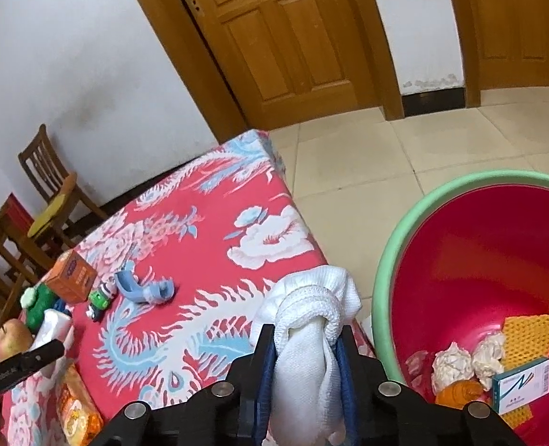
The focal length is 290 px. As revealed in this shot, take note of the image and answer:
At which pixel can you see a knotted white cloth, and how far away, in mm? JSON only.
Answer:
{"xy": [311, 327], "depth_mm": 104}

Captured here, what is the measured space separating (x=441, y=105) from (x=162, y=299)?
1.52 m

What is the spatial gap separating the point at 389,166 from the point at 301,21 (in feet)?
2.97

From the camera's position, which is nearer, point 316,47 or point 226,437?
point 226,437

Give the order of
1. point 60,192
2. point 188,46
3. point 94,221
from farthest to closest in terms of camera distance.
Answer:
point 94,221
point 60,192
point 188,46

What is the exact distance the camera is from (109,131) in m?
1.53

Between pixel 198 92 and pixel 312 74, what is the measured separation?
2.009 feet

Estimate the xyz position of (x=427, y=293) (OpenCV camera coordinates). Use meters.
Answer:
(0.144, 0.064, 0.245)

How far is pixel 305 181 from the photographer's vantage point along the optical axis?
49.16 inches

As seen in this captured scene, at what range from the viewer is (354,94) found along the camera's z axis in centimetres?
149.2

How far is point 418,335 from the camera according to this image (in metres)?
0.26

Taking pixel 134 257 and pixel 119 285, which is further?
pixel 134 257

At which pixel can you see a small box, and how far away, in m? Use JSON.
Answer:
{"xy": [522, 384], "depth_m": 0.207}

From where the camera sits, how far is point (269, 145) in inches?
14.78

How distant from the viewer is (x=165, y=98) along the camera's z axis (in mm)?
1392

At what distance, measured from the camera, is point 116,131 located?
1.53 metres

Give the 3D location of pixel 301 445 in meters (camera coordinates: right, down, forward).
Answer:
(0.007, 0.076, 0.080)

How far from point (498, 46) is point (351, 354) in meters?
1.89

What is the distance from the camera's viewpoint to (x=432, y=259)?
0.22m
